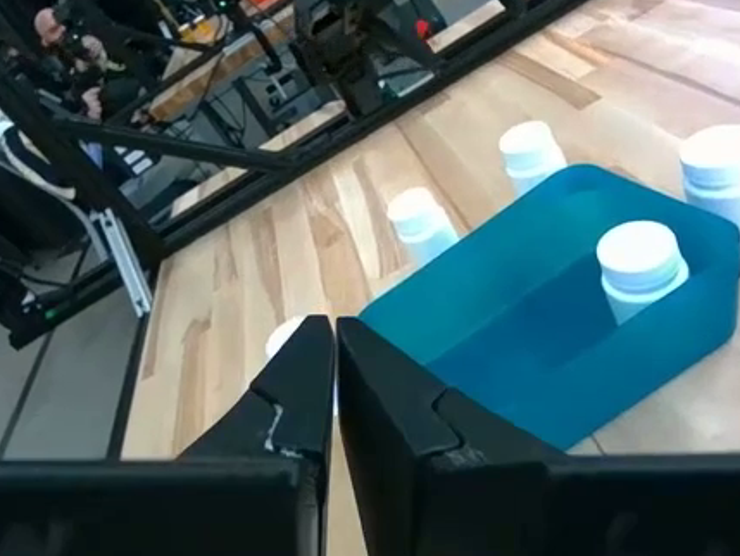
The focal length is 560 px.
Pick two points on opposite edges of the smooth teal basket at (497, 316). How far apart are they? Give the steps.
Actual size ≈ 13.6 cm
Edges: (504, 209), (638, 400)
Apparent size = √((638 - 504)² + (400 - 209)²) = 233 px
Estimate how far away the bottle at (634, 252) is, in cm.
28.3
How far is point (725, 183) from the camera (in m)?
0.298
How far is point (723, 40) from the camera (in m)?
0.477
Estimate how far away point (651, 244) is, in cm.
27.8
